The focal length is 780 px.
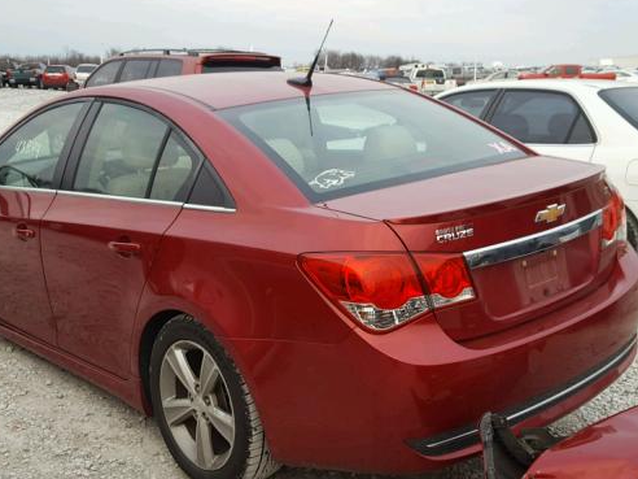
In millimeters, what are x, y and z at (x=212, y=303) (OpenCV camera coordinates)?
(-376, 223, 2728)

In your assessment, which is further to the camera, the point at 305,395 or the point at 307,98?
the point at 307,98

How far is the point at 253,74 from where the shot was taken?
3817 mm

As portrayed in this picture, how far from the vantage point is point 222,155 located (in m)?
2.90

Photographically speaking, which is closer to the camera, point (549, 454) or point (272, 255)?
point (549, 454)

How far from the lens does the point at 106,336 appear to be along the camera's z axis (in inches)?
132

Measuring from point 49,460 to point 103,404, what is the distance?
57 cm

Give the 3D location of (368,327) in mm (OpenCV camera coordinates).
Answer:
(151, 267, 2361)

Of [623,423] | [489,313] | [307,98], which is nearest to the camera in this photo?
[623,423]

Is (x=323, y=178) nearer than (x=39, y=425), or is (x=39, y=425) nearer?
(x=323, y=178)

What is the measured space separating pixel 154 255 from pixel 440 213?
115 cm

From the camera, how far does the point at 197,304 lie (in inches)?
109

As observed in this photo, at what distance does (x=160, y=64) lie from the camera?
10.3 metres

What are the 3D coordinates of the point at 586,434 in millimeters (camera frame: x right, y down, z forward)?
(688, 500, 2017)

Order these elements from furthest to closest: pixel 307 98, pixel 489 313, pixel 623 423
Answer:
pixel 307 98
pixel 489 313
pixel 623 423

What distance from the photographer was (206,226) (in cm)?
283

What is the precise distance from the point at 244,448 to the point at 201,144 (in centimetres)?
114

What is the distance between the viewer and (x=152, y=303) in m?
3.00

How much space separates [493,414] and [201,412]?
3.80 feet

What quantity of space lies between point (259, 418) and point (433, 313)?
750 mm

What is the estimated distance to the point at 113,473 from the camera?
3204 mm

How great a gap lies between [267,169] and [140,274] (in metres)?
0.71

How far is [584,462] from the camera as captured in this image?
1897mm
